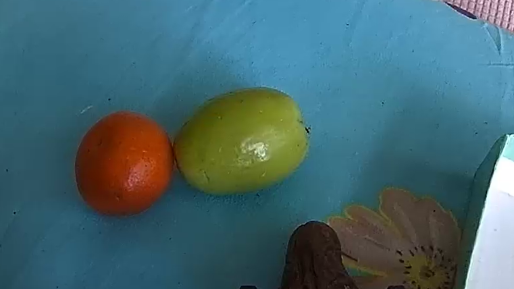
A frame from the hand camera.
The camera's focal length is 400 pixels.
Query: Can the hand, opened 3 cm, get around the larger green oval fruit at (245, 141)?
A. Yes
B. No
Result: B
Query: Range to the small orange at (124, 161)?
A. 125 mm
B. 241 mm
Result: A
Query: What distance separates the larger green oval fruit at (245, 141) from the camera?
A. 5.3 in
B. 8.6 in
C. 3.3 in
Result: A
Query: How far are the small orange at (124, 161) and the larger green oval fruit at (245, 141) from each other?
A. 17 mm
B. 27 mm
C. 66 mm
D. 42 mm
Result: D
